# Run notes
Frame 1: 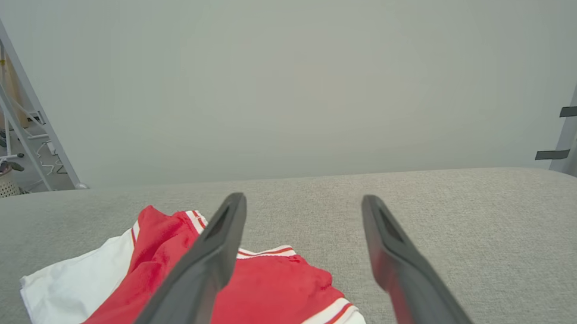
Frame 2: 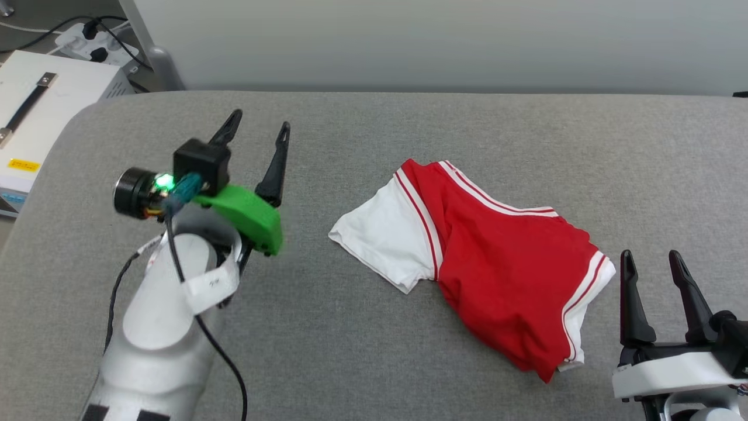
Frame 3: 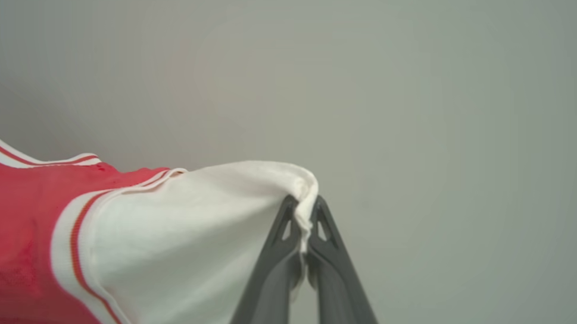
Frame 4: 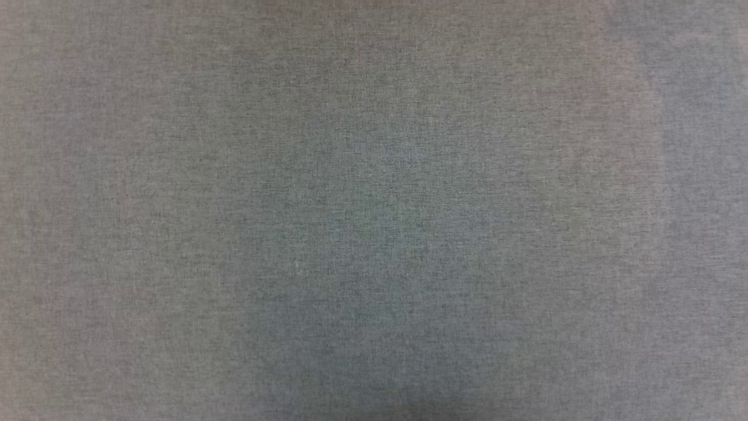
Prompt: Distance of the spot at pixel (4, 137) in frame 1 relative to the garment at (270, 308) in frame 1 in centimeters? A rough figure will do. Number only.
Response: 302

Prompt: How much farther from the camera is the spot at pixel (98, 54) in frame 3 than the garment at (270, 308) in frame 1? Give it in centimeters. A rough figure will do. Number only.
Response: 8

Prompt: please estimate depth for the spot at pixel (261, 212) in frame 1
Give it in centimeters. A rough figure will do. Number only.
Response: 37

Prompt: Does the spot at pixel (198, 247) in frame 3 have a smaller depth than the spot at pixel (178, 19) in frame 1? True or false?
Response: true

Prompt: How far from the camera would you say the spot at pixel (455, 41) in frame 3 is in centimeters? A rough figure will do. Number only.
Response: 28

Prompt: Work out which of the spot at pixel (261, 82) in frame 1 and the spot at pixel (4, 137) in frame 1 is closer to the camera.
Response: spot at pixel (261, 82) in frame 1

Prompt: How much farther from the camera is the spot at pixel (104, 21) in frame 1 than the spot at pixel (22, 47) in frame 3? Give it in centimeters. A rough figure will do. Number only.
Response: 32

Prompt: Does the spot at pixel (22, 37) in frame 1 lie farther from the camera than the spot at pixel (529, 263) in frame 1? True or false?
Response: true

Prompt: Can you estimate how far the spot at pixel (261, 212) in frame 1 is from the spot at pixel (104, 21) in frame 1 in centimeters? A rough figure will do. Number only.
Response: 55

